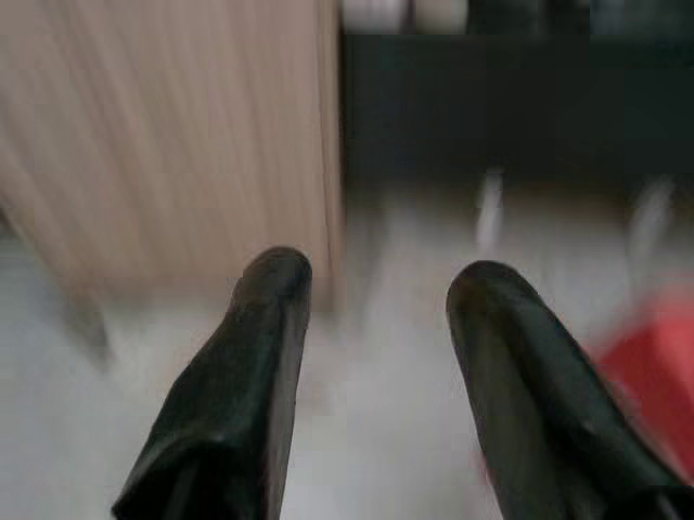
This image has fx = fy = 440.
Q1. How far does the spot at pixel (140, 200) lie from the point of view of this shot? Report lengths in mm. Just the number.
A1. 748

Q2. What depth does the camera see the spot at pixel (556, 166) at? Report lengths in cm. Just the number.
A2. 88.8

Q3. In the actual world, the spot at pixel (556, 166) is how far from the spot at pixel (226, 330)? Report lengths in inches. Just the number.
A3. 37.5

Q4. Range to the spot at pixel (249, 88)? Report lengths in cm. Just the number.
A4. 60.9

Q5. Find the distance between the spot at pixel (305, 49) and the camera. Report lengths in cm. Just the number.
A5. 57.2

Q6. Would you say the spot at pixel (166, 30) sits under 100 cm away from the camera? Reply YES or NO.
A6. YES.

